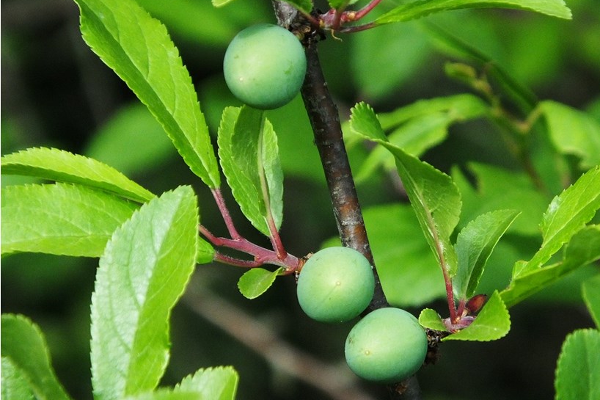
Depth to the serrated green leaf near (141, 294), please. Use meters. 0.159m.
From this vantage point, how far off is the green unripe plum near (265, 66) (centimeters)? 16.0cm.
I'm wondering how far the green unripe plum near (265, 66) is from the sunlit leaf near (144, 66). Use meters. 0.023m.
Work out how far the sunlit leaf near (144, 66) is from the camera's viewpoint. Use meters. 0.174m.
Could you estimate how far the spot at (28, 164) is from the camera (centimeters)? 16.6cm.
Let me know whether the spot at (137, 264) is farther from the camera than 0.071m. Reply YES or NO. YES.
